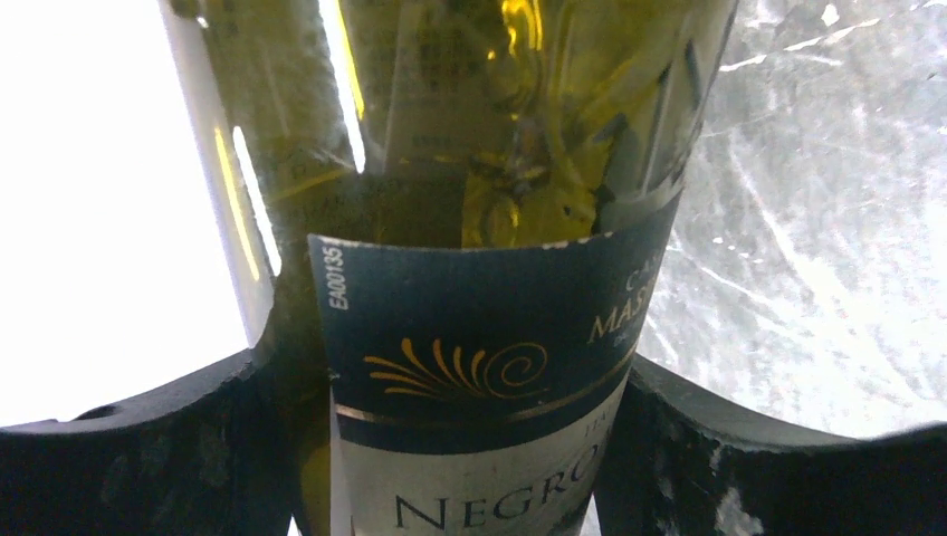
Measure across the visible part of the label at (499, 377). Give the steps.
True size ≈ 4.6 cm
Edges: (334, 395), (629, 364)
Size in pixels = sqrt((629 - 334)^2 + (395 - 364)^2) = 297 px
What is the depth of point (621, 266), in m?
0.063
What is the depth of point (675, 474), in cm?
7.6
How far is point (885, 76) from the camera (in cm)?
20.2
